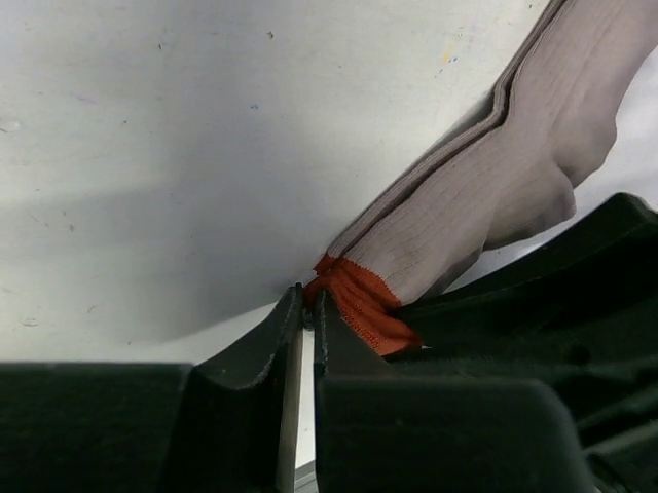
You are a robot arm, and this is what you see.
Point (271, 243) lies at roughly 134 millimetres from the camera.
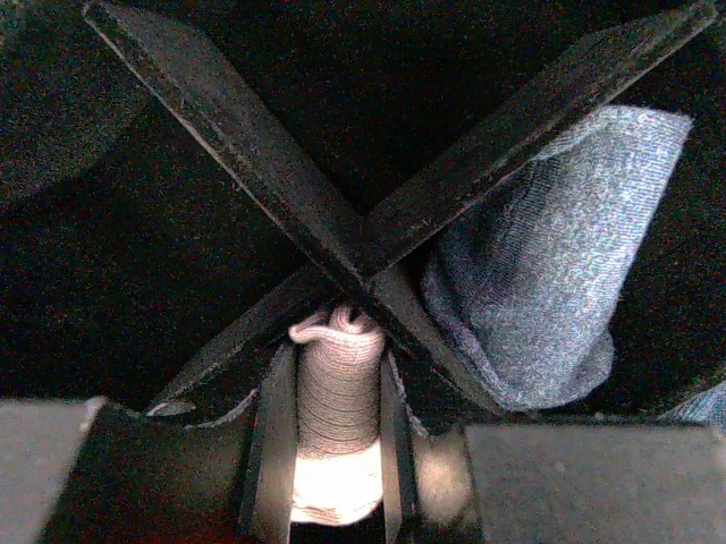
Point (511, 337) lies at roughly 118 millimetres from the camera.
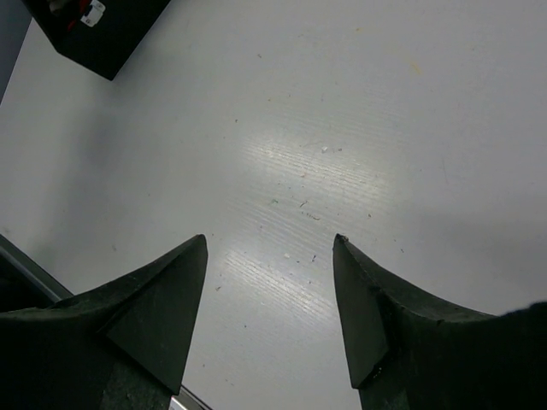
Point (491, 79) lies at roughly 266 millimetres from the camera.
